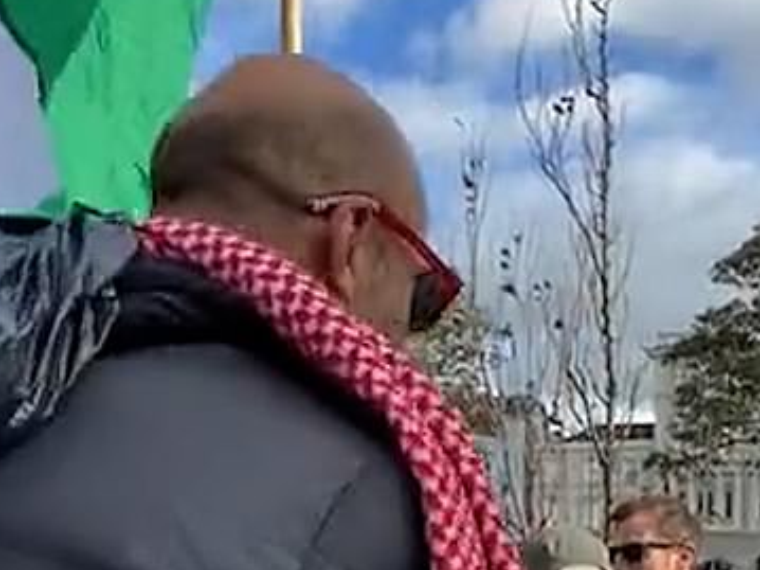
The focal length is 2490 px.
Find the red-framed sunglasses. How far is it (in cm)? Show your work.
Position in the image: (420, 251)
Endpoints: (341, 189), (449, 310)
Size in pixels = sqrt((449 - 341)^2 + (310 - 189)^2) = 162 px
True size ≈ 14.0 cm
Distance from the camera = focal length * true size / size in pixels = 2490 * 14.0 / 162 = 215.2 cm
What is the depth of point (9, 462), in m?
1.89
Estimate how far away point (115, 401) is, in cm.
189.3
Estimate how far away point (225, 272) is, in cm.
193.7
